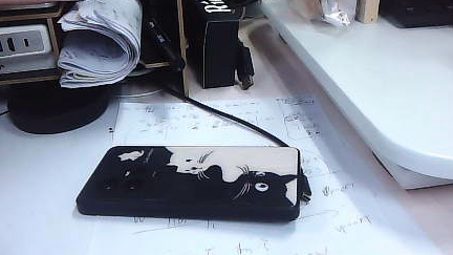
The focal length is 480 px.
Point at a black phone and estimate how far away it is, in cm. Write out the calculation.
Pixel: (169, 182)
Opposite edges: (89, 177), (302, 184)
Size in pixels = sqrt((302 - 89)^2 + (184 - 177)^2) = 213 px
True size ≈ 16.8 cm
Depth = focal length * true size / size in pixels = 480 * 16.8 / 213 = 37.9 cm
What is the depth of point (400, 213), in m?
0.35
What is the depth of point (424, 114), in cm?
37.2
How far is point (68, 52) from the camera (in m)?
0.47
